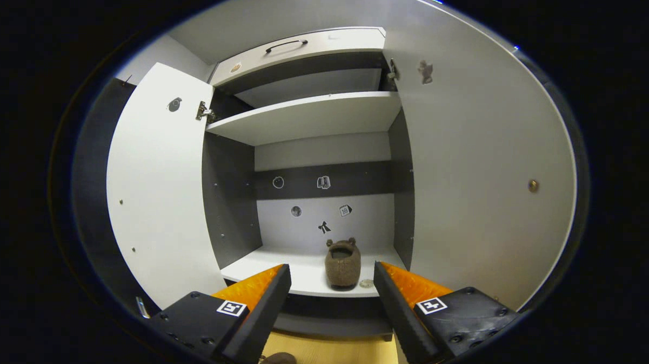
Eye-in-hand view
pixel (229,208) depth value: 467mm
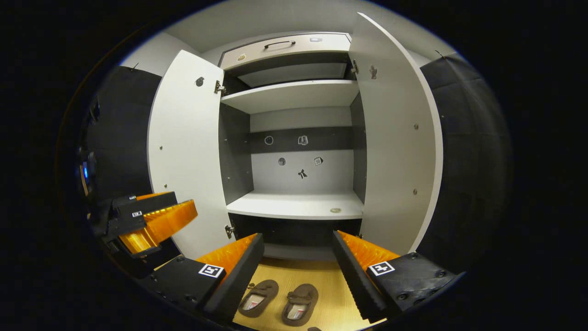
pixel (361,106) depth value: 413mm
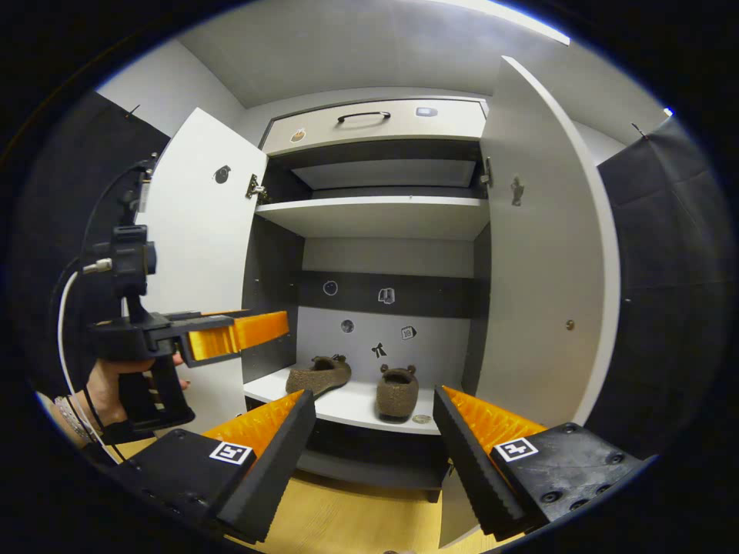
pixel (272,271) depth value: 590mm
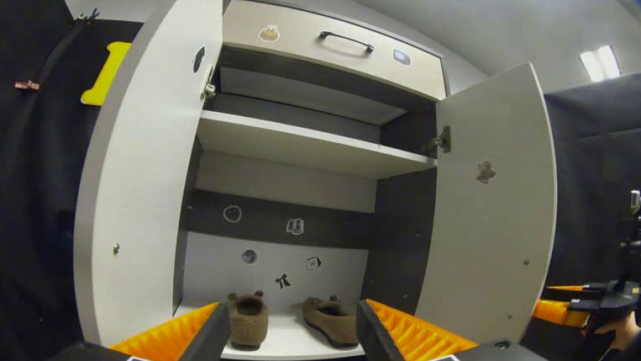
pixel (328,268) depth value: 708mm
